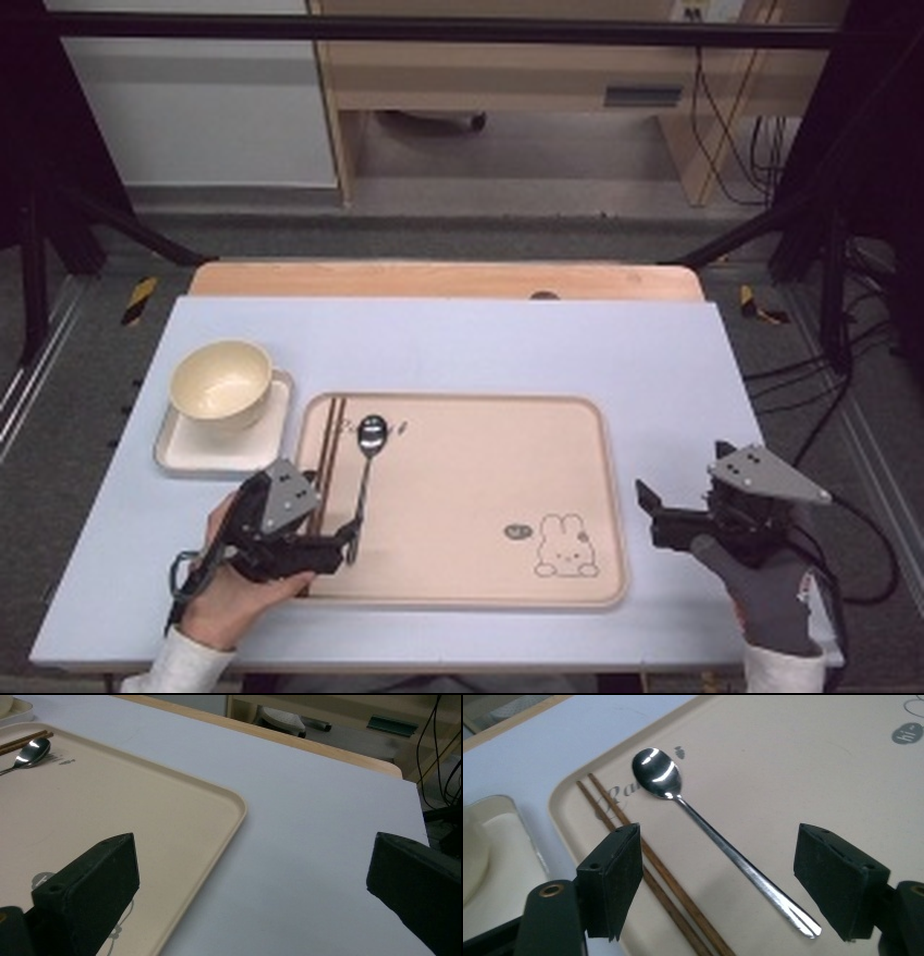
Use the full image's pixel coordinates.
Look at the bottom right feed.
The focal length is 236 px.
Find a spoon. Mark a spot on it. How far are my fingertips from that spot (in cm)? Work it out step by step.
Where the fingertips would meet: pixel (715, 838), depth ≈ 11.2 cm
Spoon: pixel (719, 842), depth ≈ 16.4 cm
Ahead = object depth - fingertip depth = 16.4 - 11.2 = 5.2 cm
Right of the fingertips ≈ 0.8 cm
Down from the fingertips ≈ 0.6 cm
Straight-line distance = √(ahead² + right² + down²) = √(5.2² + 0.8² + 0.6²) = 5.3 cm
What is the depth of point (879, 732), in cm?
19.7
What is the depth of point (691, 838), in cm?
17.0
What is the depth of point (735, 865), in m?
0.15
